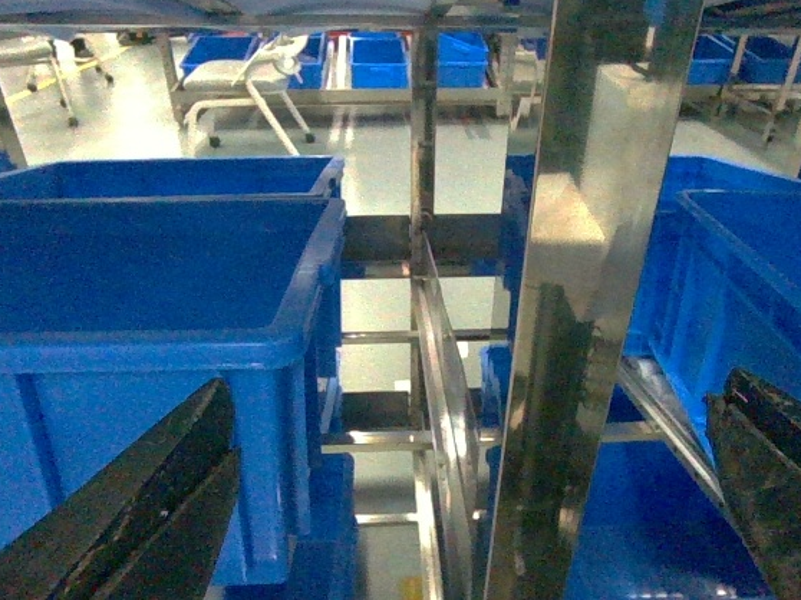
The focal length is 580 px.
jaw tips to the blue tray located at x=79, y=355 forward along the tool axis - 13.9 cm
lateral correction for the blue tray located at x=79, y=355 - left
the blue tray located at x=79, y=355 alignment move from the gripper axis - left 17.0 cm; down 10.3 cm
